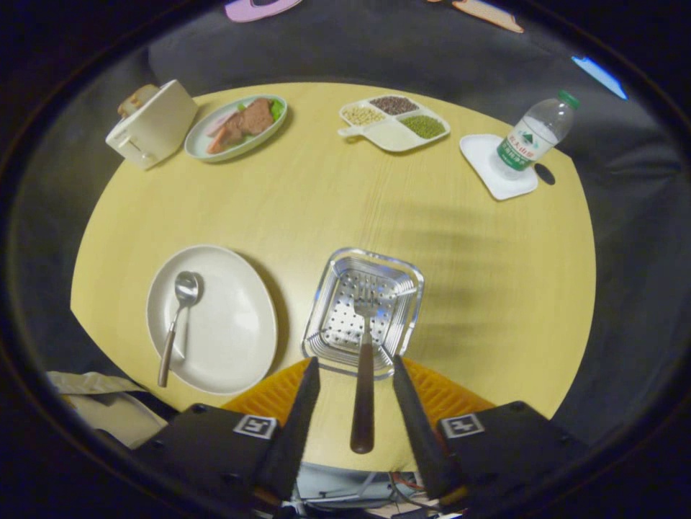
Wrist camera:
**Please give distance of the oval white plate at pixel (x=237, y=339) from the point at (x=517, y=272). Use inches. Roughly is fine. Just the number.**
15

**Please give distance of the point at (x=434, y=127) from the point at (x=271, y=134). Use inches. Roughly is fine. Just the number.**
11

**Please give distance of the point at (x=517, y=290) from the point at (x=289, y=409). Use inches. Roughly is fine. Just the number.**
13

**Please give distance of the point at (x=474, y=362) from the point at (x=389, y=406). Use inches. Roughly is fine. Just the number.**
5

